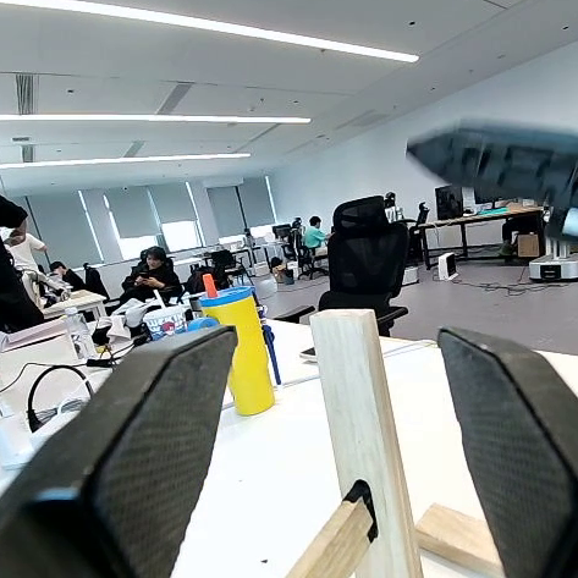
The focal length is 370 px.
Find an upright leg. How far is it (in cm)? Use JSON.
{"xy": [364, 456], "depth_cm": 19.9}
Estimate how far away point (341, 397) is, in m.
0.203
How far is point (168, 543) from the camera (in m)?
0.066
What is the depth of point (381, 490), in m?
0.195
